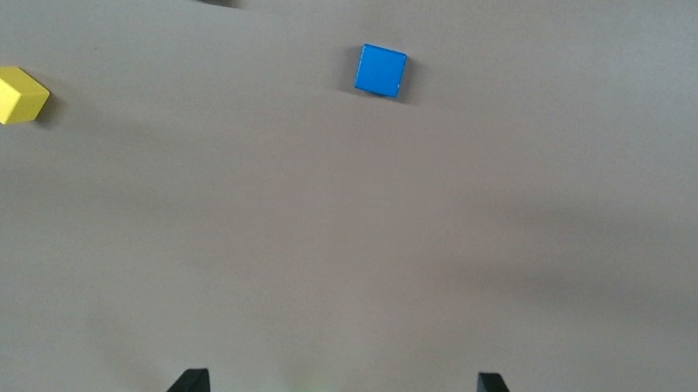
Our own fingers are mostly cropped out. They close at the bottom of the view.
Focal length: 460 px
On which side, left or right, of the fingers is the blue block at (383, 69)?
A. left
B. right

B.

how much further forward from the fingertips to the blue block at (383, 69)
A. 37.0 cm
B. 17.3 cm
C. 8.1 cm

A.

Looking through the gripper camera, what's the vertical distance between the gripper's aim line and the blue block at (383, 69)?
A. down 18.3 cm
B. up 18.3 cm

B.

